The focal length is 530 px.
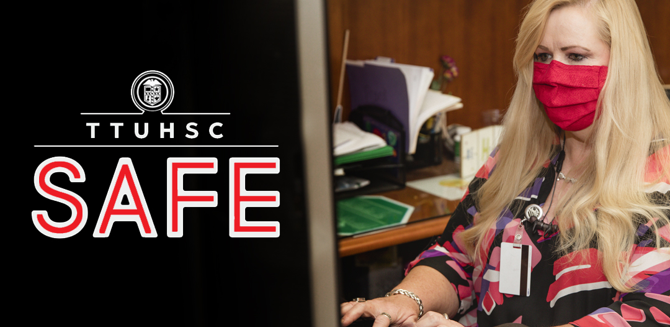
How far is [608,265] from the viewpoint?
853mm

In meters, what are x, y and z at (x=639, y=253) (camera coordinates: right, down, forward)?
(0.48, 0.14, 0.83)

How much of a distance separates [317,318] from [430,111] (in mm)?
1549

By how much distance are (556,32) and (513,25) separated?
151 centimetres

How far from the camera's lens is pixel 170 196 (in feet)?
1.02

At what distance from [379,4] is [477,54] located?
21.3 inches

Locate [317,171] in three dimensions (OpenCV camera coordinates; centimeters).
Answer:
(-1, 0, 29)

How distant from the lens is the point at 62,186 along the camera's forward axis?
1.02 feet

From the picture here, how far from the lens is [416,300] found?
986 millimetres

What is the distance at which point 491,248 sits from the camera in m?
1.05

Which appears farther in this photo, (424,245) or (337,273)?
(424,245)

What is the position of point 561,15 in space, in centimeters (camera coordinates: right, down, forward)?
(40, -26, 94)

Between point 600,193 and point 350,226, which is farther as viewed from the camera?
point 350,226

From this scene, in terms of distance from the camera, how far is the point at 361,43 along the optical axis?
202 centimetres

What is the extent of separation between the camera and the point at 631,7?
0.92 m

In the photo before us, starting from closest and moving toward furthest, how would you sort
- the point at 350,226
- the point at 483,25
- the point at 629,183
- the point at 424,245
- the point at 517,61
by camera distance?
the point at 629,183 < the point at 517,61 < the point at 350,226 < the point at 424,245 < the point at 483,25

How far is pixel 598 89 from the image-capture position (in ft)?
3.05

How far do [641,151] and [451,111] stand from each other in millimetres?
1368

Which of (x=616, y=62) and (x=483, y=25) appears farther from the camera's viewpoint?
(x=483, y=25)

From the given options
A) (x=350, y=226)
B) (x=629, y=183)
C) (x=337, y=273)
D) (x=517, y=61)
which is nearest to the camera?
(x=337, y=273)

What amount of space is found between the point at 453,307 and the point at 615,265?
0.35m

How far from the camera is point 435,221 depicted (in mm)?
1429

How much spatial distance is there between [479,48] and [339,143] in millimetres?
982
